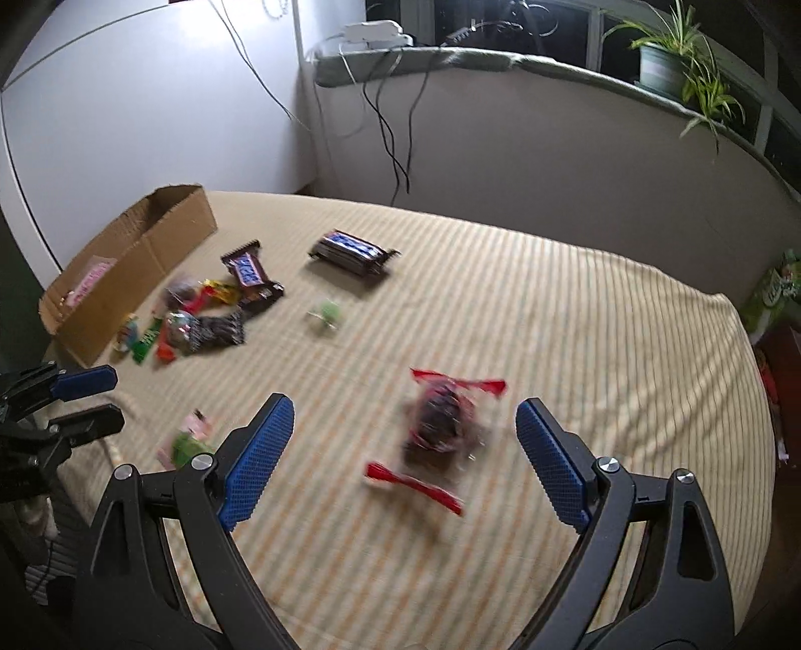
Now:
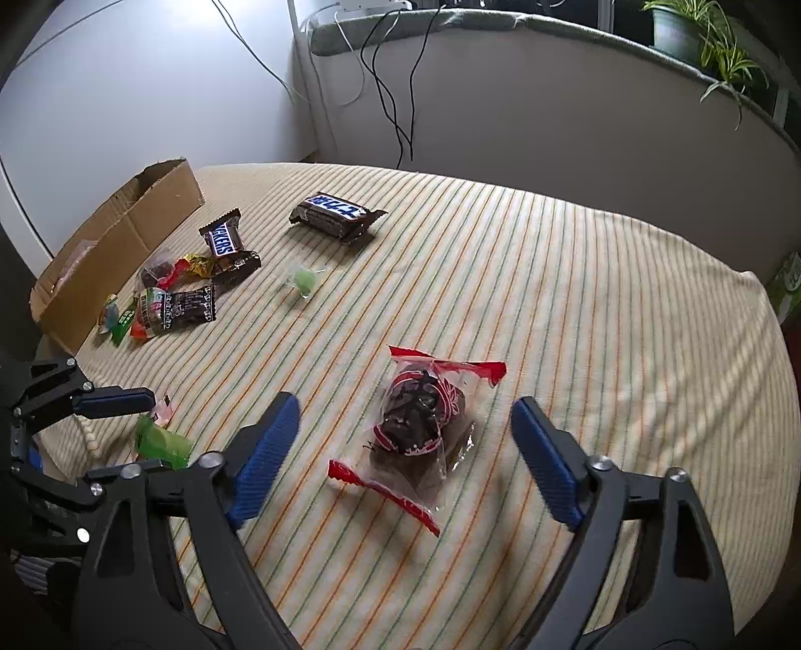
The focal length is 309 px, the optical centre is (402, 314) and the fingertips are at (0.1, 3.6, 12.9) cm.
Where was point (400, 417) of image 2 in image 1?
[429, 423]
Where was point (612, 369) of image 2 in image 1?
[591, 385]
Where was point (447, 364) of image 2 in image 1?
[460, 382]
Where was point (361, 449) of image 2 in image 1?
[395, 452]
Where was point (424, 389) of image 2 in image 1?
[446, 400]
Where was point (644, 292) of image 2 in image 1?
[619, 321]
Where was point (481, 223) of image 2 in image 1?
[480, 262]
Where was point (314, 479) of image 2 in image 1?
[352, 480]
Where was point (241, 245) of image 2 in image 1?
[266, 276]
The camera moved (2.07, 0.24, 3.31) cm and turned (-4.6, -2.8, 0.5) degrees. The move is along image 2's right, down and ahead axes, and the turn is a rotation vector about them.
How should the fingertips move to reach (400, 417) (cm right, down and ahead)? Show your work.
Same point in image 1: (429, 423)
Lens distortion: small
With the camera's turn undone = (429, 423) rotated by (4.6, 2.8, -0.5) degrees = (444, 396)
Shift in x = 444 - 400 = 44 px
Pixels from centre = 444 - 402 = 42 px
Depth = (focal length · move right - pixels from centre · move ahead) / shift = (309 · 2.07 - 42 · 3.31) / 44 = (639.63 - 139.02) / 44 = 500.61 / 44 = 11.4 cm
Right of the camera = (x - centre x) · depth / focal length = (400 - 402) · 11.4 / 309 = -0.1 cm
Down from the camera = (y - centre y) · depth / focal length = (417 - 314) · 11.4 / 309 = 3.8 cm
Offset = (right, down, depth) - fingertips = (-0.1, 3.8, 11.4) - (0.1, 3.6, 12.9) = (-0.2, 0.2, -1.5) cm
Between the fingers? yes
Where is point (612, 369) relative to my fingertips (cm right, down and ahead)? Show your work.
Same point in image 1: (591, 385)
Lens distortion: too large to triangulate
Estimated depth ≈ 13.7 cm
Right of the camera ≈ 11.4 cm
Down from the camera ≈ 3.0 cm
Offset = (right, down, depth) - fingertips = (11.4, 3.0, 13.7) - (0.1, 3.6, 12.9) = (11.3, -0.6, 0.8) cm
Between the fingers? no
